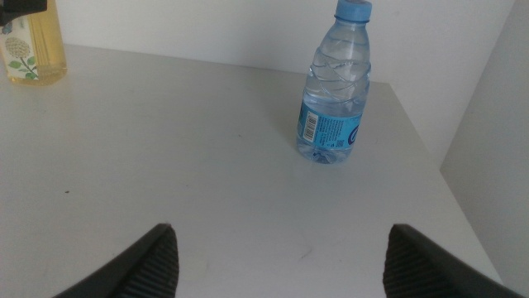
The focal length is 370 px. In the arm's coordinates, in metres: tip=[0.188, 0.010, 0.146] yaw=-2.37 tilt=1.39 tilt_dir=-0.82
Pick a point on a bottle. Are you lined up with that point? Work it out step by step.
Bottle: pixel (336, 85)
Going straight down, the gripper lands: below the picture
Offset right in the picture ≈ 0.069 m
Offset up in the picture ≈ 0.260 m
Picture right, in the arm's axes = (cos(yaw), sin(yaw)) = (cos(-2.37), sin(-2.37)) = (-0.717, -0.697)
Picture up, in the arm's axes = (-sin(yaw), cos(yaw)) = (0.697, -0.717)
Move = offset right * picture right + offset up * picture up = 0.069 * (-0.717, -0.697) + 0.260 * (0.697, -0.717) = (0.132, -0.235) m
Target = tip + move = (0.188, 0.010) + (0.132, -0.235) = (0.320, -0.225) m
Distance to move = sqrt(0.132^2 + (-0.235)^2) = 0.270 m
Lined up (within 0.02 m)? 0.270 >= 0.02, so no
